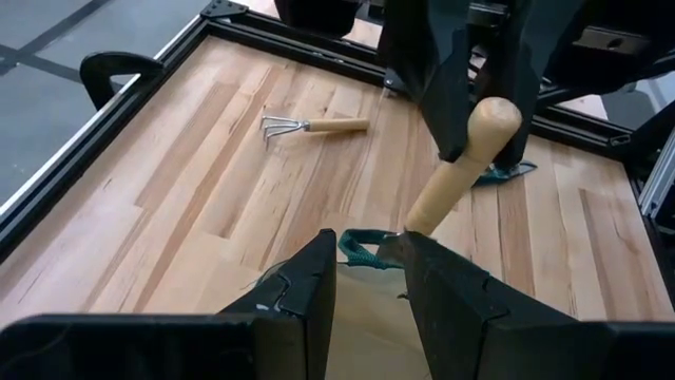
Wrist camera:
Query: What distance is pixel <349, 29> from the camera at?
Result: Maybe 18.6 centimeters.
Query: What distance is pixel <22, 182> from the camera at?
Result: Maybe 125.9 centimeters.
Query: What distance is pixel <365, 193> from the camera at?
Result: Maybe 44.0 centimeters.
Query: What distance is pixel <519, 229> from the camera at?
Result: Maybe 45.3 centimeters.
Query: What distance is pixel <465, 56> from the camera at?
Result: Maybe 13.3 centimeters.
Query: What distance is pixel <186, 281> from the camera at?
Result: Maybe 34.0 centimeters.
